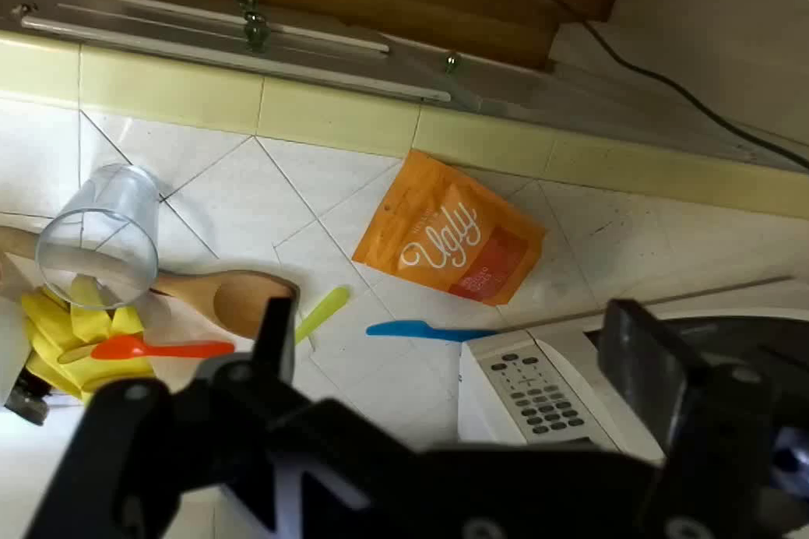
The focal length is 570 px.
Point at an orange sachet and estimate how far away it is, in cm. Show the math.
Position in the image: (448, 237)
Edge pixels: (380, 202), (526, 275)
Size in pixels = √((526 - 380)² + (275 - 202)²) = 163 px
True size ≈ 17.6 cm
Depth = focal length · true size / size in pixels = 570 · 17.6 / 163 = 61.5 cm
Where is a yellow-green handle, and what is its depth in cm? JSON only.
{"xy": [338, 296], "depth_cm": 63.9}
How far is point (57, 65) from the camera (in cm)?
48.0
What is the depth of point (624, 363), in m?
0.148
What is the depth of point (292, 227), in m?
0.593
